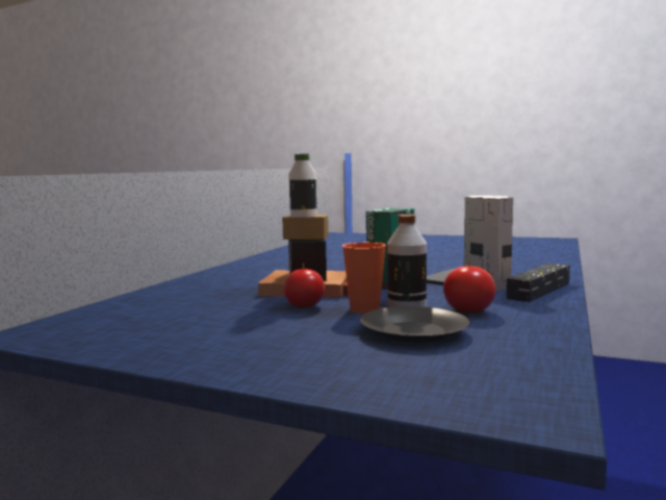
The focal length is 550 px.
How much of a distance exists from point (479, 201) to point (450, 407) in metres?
0.624

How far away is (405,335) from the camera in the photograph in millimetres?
767

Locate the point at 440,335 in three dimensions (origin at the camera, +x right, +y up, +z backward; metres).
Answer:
(0.150, -0.120, -0.779)

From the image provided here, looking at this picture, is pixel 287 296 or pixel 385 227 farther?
pixel 385 227

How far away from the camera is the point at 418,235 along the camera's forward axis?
0.968 meters

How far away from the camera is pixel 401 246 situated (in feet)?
3.135

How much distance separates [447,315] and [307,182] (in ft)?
1.286

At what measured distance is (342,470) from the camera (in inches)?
77.05

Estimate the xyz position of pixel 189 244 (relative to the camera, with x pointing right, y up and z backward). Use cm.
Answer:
(-35.5, 1.4, -133.8)

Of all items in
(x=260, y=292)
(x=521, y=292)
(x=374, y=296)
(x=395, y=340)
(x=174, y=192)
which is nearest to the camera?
(x=395, y=340)

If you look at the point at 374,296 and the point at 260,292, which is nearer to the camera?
the point at 374,296

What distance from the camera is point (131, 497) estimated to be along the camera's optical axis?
1.176m

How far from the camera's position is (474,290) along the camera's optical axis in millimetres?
906

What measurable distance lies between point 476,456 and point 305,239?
65.4 cm

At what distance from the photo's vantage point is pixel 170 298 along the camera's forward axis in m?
1.085

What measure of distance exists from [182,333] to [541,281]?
65.6 centimetres

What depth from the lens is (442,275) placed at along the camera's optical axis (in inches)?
48.33

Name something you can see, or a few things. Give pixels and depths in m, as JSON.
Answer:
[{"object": "bottle", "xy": [407, 265], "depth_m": 0.957}, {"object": "cup", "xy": [364, 275], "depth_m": 0.938}, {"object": "box", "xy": [537, 282], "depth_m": 1.031}]
